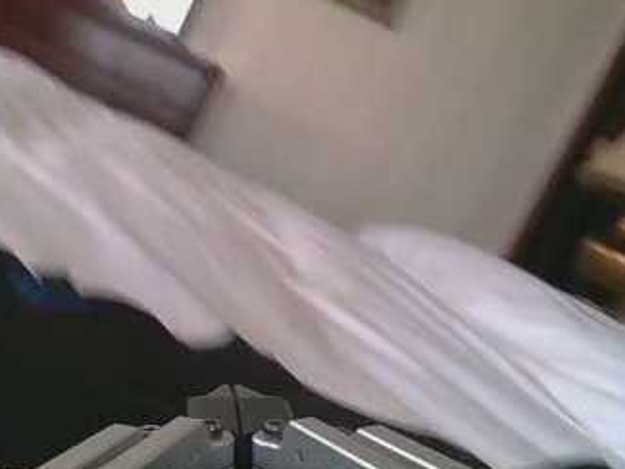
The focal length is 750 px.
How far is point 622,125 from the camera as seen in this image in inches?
140.15

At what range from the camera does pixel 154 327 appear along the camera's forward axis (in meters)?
0.330

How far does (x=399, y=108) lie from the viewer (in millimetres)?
3590

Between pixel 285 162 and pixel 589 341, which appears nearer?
pixel 589 341

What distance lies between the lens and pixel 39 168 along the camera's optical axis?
1.815 ft

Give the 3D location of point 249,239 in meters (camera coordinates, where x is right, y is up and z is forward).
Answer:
(-0.063, -0.005, 0.738)

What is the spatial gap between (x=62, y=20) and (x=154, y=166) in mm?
2282

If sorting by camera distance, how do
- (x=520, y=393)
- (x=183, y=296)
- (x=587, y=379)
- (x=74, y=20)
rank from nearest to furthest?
(x=183, y=296), (x=520, y=393), (x=587, y=379), (x=74, y=20)

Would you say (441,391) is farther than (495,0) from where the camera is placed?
No

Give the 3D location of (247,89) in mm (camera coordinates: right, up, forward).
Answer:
(-306, 669, 3474)

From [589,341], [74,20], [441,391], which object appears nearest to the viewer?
[441,391]

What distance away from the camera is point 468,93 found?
362.2cm

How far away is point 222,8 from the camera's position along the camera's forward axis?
11.153 feet

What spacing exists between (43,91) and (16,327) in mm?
905

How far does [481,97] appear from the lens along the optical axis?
11.922ft

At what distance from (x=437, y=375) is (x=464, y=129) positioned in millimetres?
3197

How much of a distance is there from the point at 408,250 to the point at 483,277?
288 millimetres

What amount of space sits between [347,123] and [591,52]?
1.156 metres

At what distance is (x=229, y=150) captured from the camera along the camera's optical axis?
11.503 ft

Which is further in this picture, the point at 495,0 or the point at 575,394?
the point at 495,0

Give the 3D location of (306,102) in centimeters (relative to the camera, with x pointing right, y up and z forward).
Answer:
(-3.4, 60.9, 352.4)

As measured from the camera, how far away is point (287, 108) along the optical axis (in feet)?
11.535

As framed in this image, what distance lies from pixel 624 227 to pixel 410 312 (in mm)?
1923
